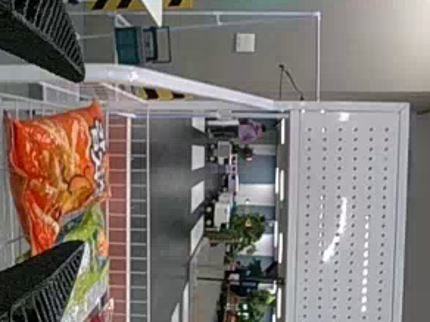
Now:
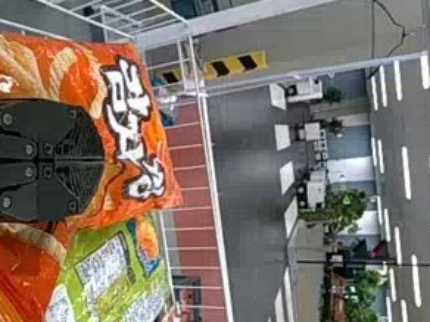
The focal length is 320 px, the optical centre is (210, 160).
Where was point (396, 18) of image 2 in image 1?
[297, 84]
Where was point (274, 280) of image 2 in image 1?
[175, 293]
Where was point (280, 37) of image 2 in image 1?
[207, 76]
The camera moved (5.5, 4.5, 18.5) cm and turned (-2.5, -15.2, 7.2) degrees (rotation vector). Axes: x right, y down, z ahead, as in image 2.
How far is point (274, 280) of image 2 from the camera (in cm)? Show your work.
Match in image 1: (175, 293)
Lens distortion: small
With the camera's turn undone = (175, 293) rotated by (2.5, 15.2, -7.2) degrees = (276, 276)
Parallax in y = 276 - 280 = -4 px, too small to triangulate
Depth by eye ≈ 565.5 cm
